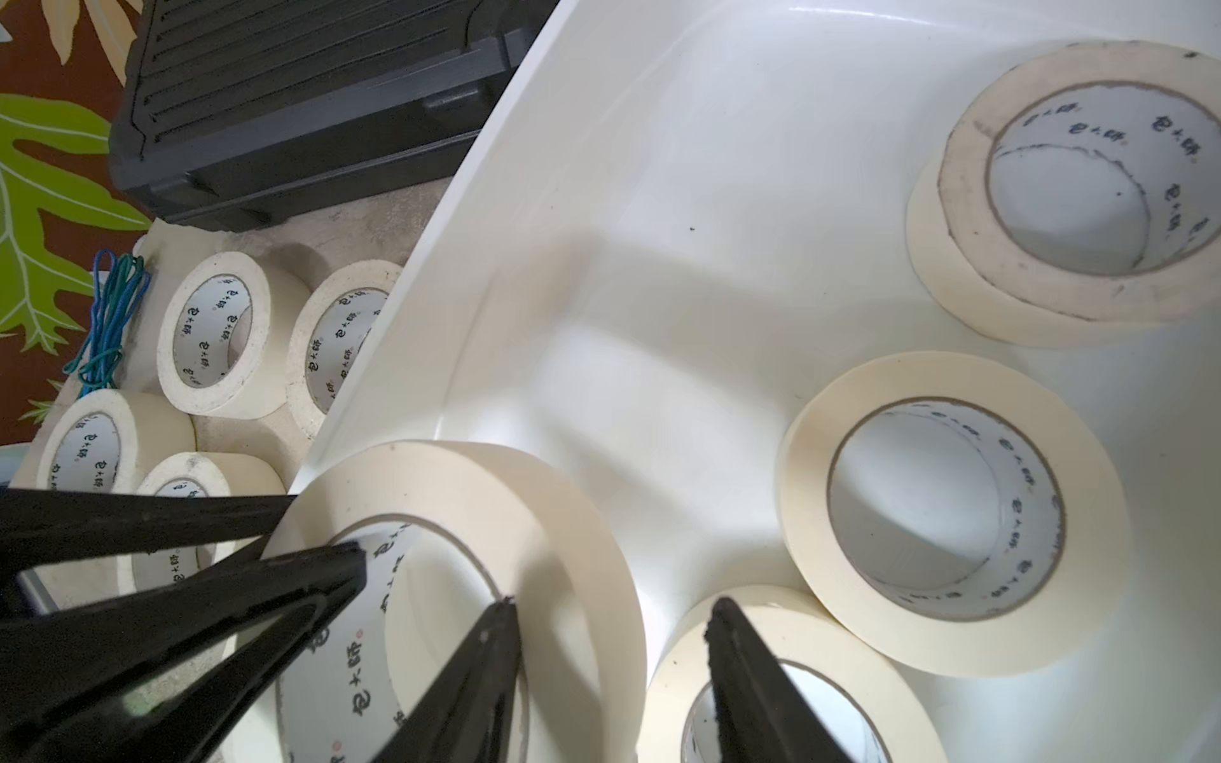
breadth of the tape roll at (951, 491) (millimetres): 116
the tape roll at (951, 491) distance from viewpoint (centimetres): 19.8
